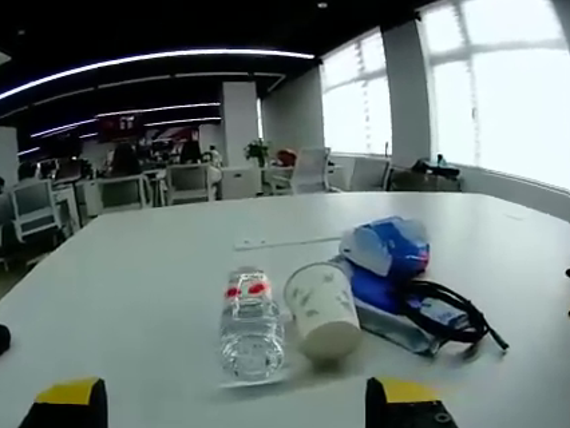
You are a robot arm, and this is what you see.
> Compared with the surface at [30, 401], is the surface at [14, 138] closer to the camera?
nope
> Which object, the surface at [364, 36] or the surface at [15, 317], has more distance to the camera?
the surface at [364, 36]
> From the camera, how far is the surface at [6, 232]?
2.09 m
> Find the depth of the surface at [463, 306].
0.30 m
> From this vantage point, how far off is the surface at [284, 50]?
3.98 m
